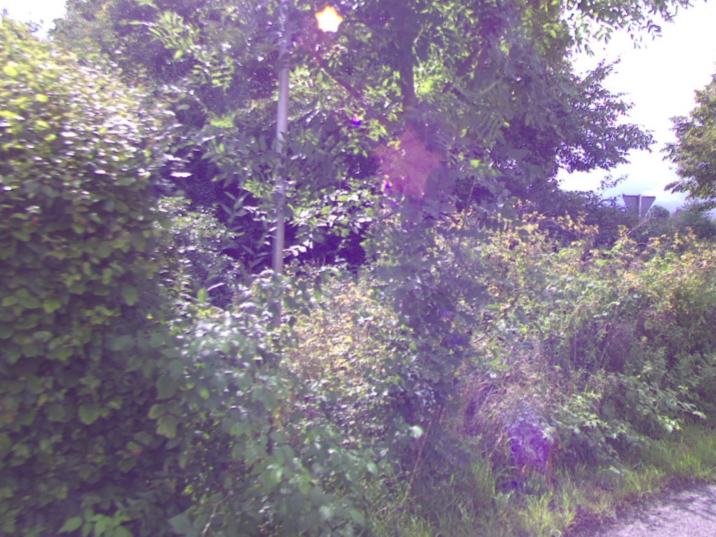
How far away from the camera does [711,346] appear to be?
20.2 feet

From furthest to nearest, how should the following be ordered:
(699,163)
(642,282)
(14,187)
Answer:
1. (699,163)
2. (642,282)
3. (14,187)

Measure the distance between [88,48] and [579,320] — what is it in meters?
3.70

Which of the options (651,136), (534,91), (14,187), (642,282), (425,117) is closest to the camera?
(14,187)

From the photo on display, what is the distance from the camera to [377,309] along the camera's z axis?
3.70 meters

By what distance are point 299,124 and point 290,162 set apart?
239 mm

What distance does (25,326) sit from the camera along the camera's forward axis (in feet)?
7.84

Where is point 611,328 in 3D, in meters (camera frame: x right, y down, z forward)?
(2.08, 0.48, 5.19)

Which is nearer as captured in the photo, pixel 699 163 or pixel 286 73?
pixel 286 73

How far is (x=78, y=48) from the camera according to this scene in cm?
336

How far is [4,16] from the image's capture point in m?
2.89

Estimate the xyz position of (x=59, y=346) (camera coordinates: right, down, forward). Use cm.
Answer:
(-417, 105, 963)

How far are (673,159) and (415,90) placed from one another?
22570mm

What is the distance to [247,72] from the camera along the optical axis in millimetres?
3478

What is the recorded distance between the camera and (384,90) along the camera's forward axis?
345 cm

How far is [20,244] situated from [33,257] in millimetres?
59

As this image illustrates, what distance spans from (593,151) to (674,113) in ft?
40.3

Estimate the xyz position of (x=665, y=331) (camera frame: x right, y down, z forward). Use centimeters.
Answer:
(269, 53, 549)

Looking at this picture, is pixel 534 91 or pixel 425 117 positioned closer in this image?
pixel 425 117

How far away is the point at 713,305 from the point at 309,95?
430cm

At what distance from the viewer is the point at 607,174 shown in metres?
10.5

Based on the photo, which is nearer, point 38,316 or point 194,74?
point 38,316

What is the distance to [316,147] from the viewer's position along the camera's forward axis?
3600mm
